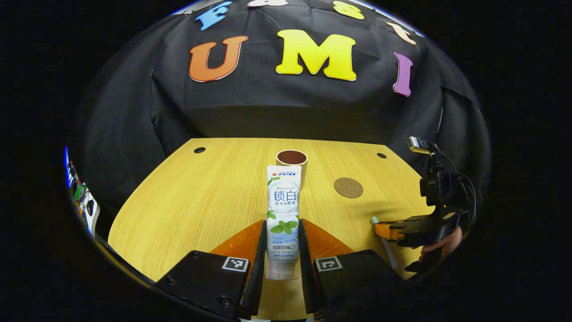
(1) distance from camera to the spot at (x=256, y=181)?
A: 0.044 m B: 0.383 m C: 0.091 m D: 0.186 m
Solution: B
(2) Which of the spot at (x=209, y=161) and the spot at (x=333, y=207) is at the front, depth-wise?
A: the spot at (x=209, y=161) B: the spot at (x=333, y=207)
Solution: B
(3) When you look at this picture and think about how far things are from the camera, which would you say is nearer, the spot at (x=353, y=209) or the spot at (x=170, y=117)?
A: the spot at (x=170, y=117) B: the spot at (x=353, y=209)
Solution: B
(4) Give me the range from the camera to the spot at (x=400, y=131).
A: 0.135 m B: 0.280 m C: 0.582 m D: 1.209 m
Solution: C
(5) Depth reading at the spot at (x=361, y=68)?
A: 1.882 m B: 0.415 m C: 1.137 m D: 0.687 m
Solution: B
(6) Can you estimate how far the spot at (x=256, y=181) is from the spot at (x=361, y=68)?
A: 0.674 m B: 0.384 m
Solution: A
